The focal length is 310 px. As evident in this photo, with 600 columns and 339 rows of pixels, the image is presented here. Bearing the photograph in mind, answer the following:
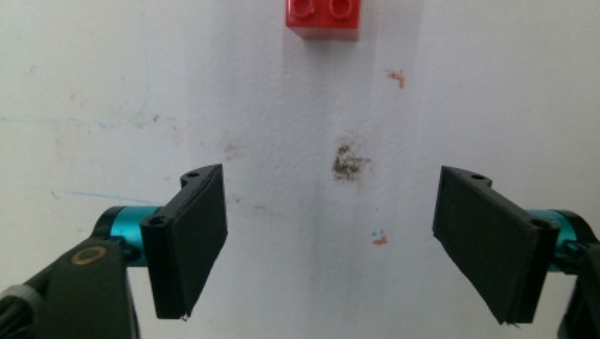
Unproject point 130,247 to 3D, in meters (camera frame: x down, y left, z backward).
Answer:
(0.020, 0.043, -0.077)

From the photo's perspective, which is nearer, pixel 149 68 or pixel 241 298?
pixel 149 68

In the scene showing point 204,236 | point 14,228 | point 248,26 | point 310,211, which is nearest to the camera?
point 204,236

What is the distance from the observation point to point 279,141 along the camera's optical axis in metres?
0.187

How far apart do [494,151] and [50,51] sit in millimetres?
280

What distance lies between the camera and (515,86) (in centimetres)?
15.7

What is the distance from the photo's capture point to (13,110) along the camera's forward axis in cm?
21.6

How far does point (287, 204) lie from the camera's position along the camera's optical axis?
196 millimetres

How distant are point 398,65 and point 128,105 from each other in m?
0.169

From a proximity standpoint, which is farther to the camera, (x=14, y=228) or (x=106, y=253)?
(x=14, y=228)

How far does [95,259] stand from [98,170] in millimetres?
182

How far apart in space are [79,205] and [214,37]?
0.161 meters

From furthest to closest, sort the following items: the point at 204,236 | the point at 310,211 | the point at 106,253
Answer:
the point at 310,211 → the point at 204,236 → the point at 106,253

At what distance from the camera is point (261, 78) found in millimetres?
179

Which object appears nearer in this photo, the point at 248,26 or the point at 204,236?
the point at 204,236

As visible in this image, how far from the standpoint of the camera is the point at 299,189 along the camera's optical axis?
19.2 centimetres

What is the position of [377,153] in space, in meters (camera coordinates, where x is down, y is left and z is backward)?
(-0.010, -0.044, -0.178)

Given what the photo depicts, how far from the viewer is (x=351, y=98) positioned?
17.3 cm

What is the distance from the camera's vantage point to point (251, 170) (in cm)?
19.5

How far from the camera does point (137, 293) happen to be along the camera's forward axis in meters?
0.237

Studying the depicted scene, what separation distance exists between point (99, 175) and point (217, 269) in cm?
10.6

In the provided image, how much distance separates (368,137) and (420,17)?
2.64 inches

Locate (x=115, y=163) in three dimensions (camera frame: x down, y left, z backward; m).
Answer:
(-0.005, 0.128, -0.211)
